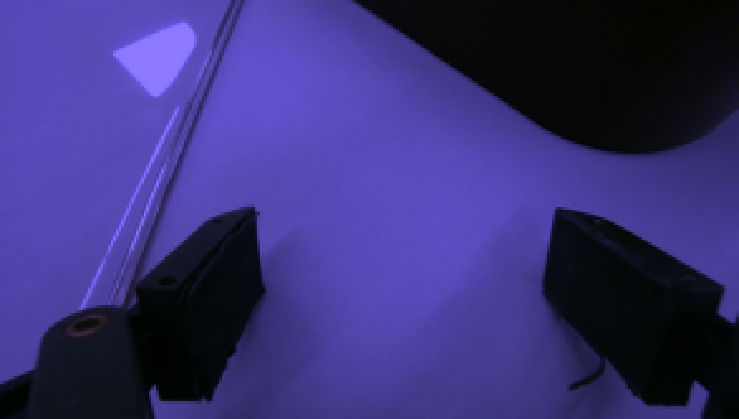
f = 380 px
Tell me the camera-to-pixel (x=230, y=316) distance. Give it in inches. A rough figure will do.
3

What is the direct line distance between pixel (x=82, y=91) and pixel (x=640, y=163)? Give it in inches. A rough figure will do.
8

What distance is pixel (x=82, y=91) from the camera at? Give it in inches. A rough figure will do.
5

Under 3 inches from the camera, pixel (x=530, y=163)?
no

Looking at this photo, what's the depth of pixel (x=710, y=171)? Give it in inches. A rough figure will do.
5

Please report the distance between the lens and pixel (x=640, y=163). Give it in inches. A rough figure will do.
5

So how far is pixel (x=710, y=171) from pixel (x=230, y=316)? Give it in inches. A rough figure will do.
6

